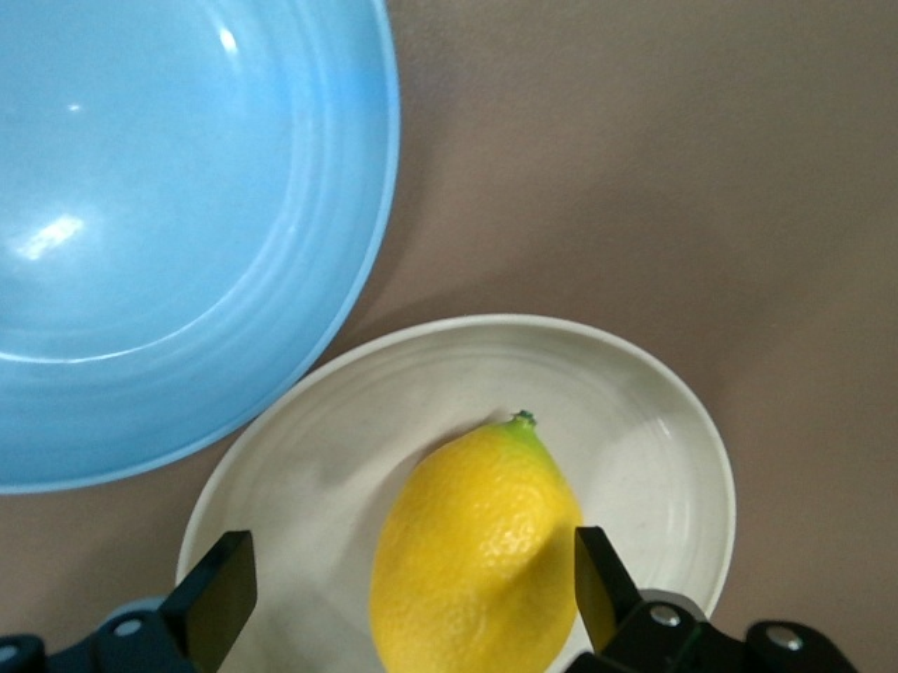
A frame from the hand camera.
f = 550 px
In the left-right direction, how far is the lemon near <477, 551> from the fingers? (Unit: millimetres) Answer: Right by 17 mm
